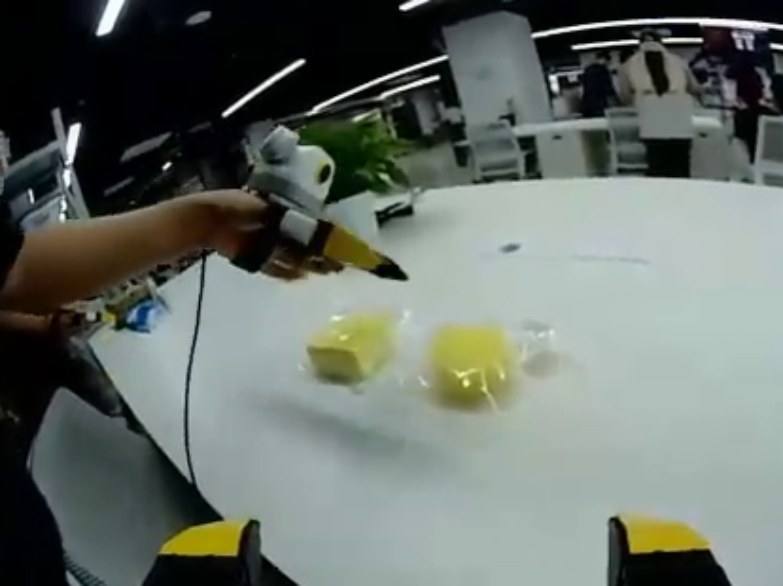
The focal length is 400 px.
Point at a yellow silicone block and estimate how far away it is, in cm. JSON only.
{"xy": [356, 344], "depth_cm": 44.5}
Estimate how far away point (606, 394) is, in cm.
33.2
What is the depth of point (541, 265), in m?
0.588
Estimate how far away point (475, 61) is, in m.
4.339
